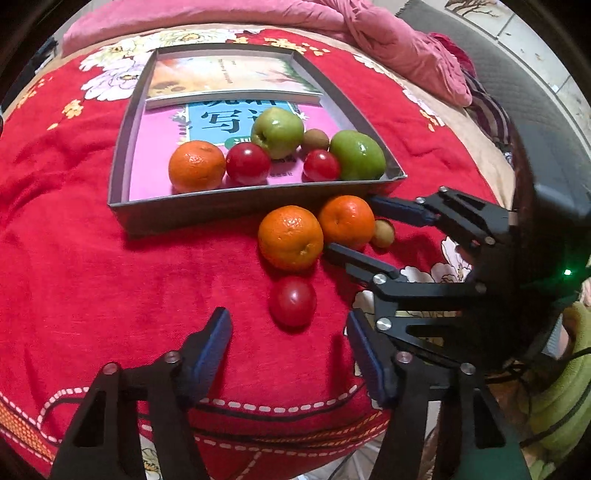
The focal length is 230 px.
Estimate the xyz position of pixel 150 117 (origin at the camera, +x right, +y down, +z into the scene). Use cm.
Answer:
(-13.6, -13.0, 15.9)

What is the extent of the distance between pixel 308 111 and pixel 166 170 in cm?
17.2

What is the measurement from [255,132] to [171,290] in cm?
12.4

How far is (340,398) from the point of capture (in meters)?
0.126

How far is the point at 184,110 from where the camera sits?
17.3cm

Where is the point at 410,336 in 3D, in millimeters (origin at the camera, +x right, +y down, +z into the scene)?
(58, 41, 95)

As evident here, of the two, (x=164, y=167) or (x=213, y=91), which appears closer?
(x=164, y=167)

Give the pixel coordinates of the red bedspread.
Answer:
(74, 266)

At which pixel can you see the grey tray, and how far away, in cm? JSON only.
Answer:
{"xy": [236, 206], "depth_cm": 13.5}

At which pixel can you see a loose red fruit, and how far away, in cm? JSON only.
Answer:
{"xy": [292, 301], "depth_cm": 12.9}

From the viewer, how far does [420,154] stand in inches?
10.55

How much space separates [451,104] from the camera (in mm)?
560

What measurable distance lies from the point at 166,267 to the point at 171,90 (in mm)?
190

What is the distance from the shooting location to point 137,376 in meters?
0.062

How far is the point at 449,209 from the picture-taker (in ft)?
0.449

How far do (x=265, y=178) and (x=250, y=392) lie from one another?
0.137 meters

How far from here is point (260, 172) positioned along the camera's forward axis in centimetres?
14.4

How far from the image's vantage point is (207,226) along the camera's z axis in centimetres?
14.0

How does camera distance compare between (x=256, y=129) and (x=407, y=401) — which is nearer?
(x=407, y=401)

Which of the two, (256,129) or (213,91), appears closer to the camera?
(256,129)
